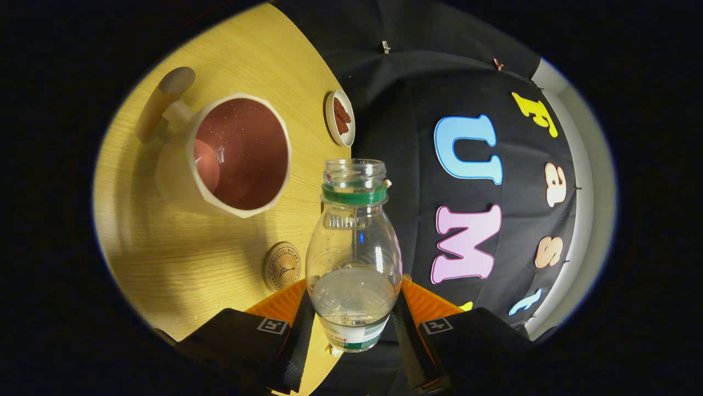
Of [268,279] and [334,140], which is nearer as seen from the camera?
[268,279]

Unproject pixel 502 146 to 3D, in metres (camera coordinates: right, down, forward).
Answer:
(0.607, -0.280, 0.524)

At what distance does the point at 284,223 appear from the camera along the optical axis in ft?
0.95

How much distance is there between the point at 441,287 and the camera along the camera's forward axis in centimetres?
60.3

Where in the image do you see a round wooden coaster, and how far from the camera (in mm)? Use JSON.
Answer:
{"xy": [282, 266], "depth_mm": 251}

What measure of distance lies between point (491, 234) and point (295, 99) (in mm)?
814

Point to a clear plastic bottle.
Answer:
(353, 258)

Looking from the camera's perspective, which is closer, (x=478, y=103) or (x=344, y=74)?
(x=478, y=103)

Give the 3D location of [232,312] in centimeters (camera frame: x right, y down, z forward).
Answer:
(-7.1, 7.0, 6.5)

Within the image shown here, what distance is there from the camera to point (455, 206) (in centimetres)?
58.5

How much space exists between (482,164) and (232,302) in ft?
2.67

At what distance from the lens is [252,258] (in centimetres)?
20.1

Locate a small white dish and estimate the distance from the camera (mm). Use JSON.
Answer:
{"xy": [340, 117], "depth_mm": 518}

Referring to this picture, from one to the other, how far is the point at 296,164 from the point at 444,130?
57.3cm

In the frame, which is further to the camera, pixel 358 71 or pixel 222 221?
pixel 358 71

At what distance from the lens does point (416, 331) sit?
67 mm

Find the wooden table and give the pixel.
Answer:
(165, 242)

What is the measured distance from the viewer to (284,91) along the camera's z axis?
273mm

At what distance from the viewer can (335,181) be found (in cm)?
9.0

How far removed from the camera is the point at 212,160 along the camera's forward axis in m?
0.13

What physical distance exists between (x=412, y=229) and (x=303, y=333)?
59.9 centimetres

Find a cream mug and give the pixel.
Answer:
[230,157]
